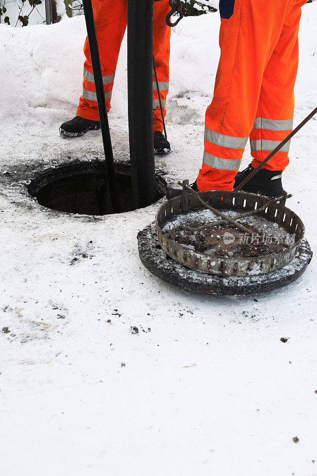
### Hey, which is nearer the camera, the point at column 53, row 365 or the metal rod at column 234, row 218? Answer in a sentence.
Of the point at column 53, row 365 and the metal rod at column 234, row 218, the one in front from the camera's view is the point at column 53, row 365.

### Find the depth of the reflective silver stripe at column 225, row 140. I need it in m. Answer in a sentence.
The reflective silver stripe at column 225, row 140 lies at roughly 2.483 meters from the camera.

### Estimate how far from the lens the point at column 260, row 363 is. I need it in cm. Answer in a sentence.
The range from the camera to the point at column 260, row 363 is 189.5 centimeters.

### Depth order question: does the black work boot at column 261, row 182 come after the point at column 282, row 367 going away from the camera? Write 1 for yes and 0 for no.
1

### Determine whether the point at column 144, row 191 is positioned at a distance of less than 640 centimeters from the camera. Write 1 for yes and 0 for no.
1

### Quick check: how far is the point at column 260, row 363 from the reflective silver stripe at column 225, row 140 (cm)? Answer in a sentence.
The vector from the point at column 260, row 363 to the reflective silver stripe at column 225, row 140 has a length of 98.9 centimeters.

